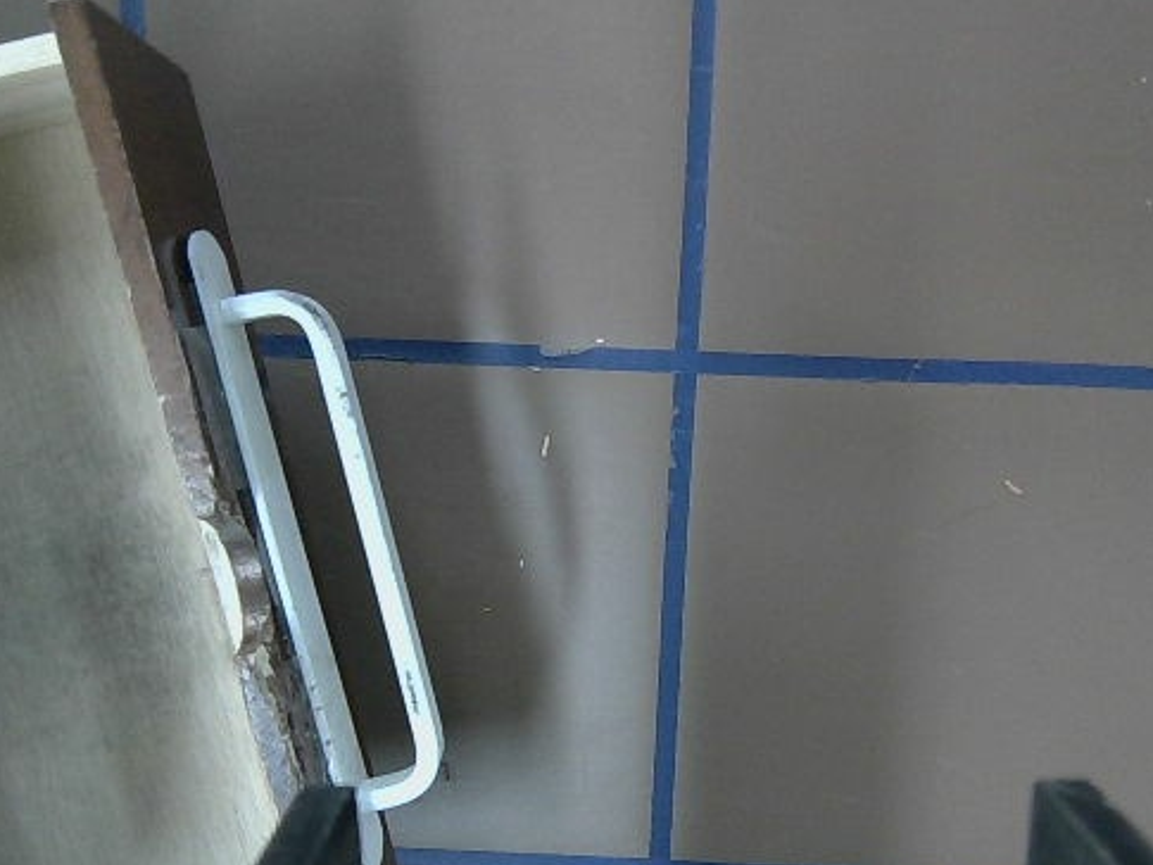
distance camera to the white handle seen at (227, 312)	33cm
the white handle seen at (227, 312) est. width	4cm
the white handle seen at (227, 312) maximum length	16cm
